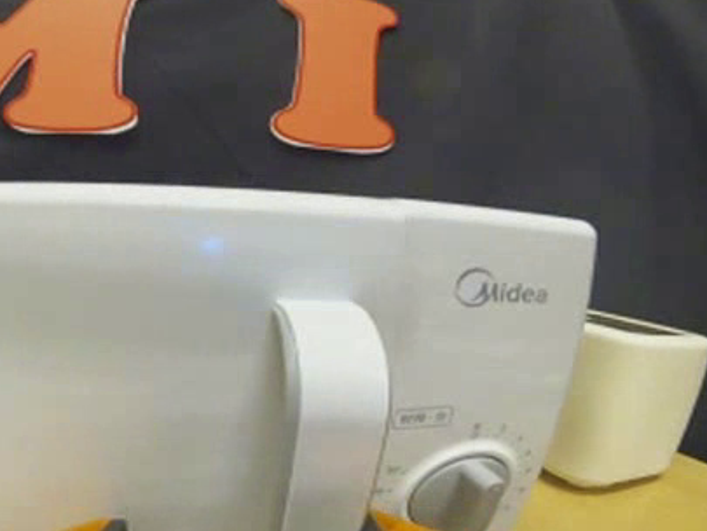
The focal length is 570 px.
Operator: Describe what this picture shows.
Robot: A close view of a white Midea microwave with a handle and a dial, with a cream-coloured appliance beside it and orange letters on a dark backdrop behind.
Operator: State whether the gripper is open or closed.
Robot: It looks open.
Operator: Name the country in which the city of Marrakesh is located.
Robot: Marrakesh is in Morocco.
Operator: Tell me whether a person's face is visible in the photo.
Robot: No, there isn't one.
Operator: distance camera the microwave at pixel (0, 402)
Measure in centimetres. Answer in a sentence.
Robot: Measured from the camera, the microwave at pixel (0, 402) is 11.2 centimetres away.
